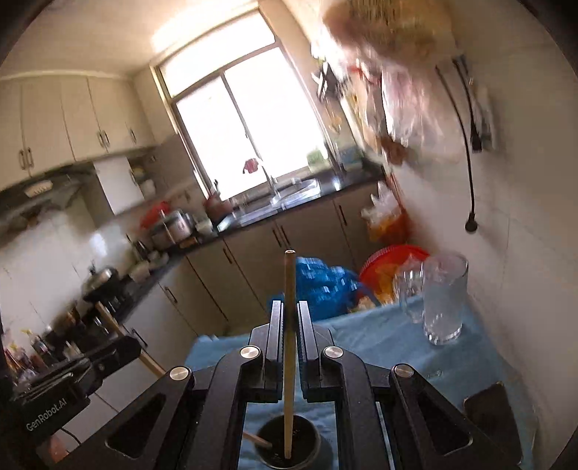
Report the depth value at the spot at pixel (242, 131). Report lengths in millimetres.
1793 mm
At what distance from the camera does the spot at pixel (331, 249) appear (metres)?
1.417 m
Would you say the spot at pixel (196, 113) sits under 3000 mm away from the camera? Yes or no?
yes
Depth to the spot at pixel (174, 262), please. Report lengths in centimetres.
140.8 cm
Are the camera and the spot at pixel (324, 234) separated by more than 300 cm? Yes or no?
no
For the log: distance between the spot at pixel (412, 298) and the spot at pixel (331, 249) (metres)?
0.972 m
